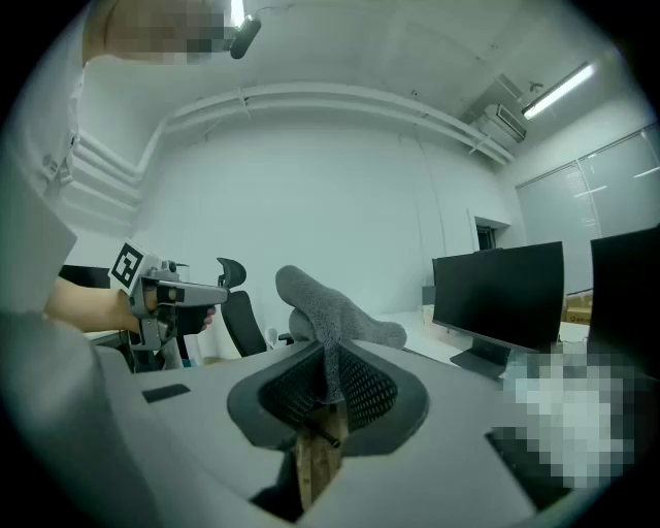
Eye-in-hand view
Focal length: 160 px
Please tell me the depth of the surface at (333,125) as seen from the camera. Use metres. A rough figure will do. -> I'd estimate 1.48 metres.
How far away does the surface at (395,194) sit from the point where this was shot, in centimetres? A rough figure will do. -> Looks like 146 centimetres.
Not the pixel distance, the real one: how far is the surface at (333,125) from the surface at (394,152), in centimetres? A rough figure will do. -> Close to 78 centimetres.
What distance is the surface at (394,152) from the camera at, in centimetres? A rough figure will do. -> 152 centimetres from the camera.
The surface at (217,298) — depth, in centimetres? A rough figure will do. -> It's roughly 20 centimetres from the lens.
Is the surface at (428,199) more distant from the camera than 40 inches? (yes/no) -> yes
